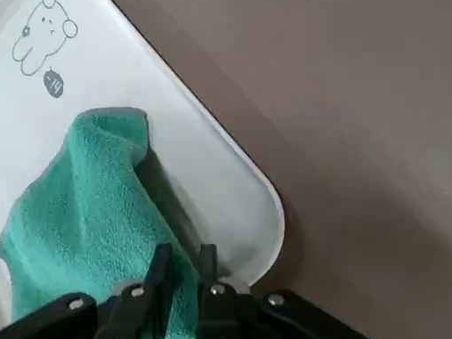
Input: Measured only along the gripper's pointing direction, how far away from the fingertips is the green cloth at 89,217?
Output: 0.027 m
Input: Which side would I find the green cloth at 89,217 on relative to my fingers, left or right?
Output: Left
